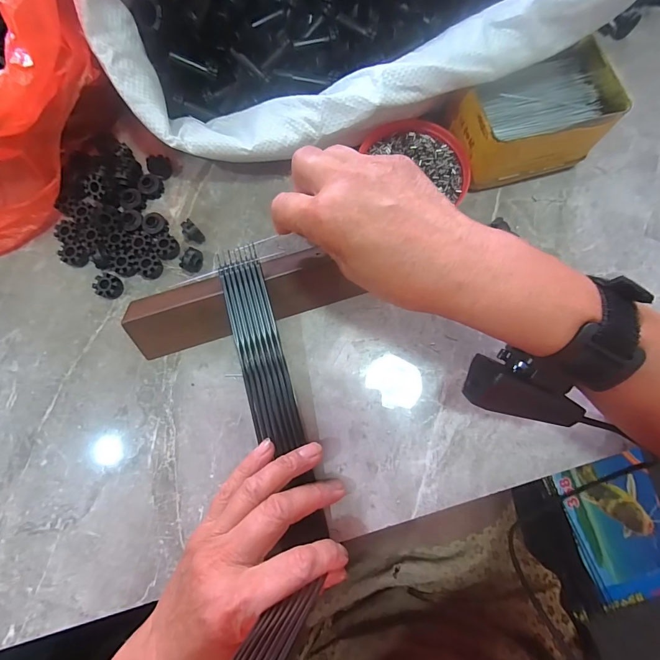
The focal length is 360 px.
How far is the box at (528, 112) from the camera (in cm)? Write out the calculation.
Opposite edges: (465, 152), (621, 83)
Physical span ~ 13.9 cm
Span in pixels = sqrt((621 - 465)**2 + (152 - 83)**2) = 171 px
Distance = focal length * physical span / span in pixels = 360 * 13.9 / 171 = 29.3 cm
